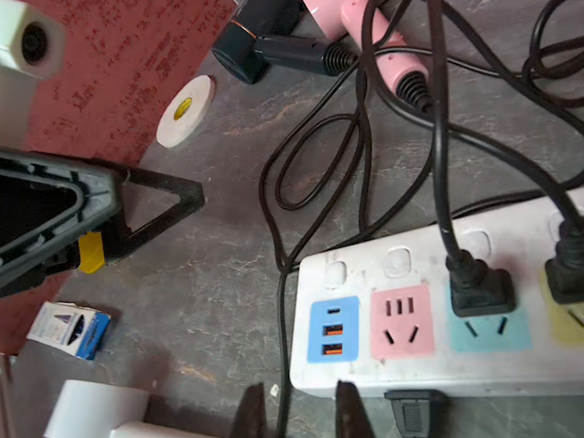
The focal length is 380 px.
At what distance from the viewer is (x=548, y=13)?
0.19 meters

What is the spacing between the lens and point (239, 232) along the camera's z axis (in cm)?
37.5

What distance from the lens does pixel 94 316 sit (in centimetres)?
45.1

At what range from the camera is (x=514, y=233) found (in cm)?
18.3

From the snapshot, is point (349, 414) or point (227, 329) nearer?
point (349, 414)

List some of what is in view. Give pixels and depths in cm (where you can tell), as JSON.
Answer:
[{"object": "loose plug", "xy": [414, 414], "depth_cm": 18.7}, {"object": "thin black cord", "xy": [283, 331]}]

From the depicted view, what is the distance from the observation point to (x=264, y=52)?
0.45m

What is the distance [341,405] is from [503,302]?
115mm

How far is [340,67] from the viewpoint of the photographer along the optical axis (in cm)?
36.7

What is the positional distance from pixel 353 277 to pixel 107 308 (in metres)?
0.36

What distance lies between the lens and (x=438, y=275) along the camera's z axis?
19.9 centimetres

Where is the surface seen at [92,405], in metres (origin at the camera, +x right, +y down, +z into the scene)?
(-0.153, 0.132, 0.307)

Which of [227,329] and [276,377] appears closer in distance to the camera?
[276,377]

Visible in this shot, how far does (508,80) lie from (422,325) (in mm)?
144

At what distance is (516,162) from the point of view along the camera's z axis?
0.420ft

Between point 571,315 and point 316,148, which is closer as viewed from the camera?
point 571,315

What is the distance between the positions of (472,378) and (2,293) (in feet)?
0.70

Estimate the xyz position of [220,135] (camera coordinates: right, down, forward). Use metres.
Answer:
(-0.093, -0.103, 0.495)
